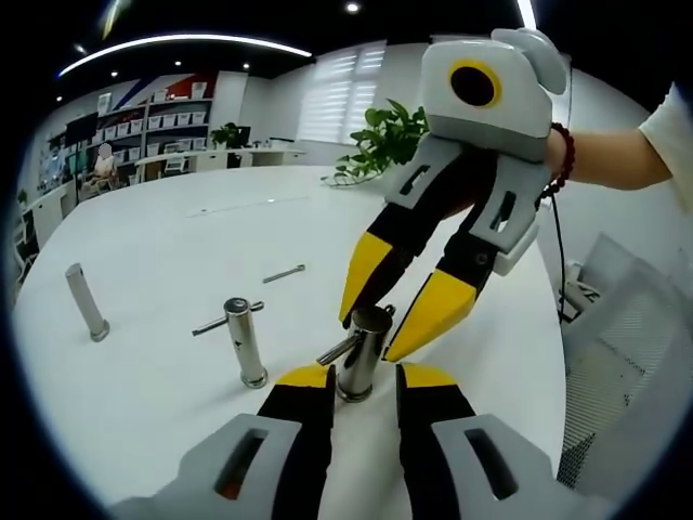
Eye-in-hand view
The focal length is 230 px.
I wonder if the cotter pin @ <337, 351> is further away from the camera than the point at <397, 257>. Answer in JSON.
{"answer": false}
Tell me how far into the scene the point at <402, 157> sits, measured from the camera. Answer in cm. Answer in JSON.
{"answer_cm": 71.2}
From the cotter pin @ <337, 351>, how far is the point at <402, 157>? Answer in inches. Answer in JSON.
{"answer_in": 29.6}
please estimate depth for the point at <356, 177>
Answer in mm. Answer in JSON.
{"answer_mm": 753}
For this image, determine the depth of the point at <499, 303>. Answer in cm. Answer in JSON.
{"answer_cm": 26.2}
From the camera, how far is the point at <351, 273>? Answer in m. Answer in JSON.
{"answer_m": 0.116}
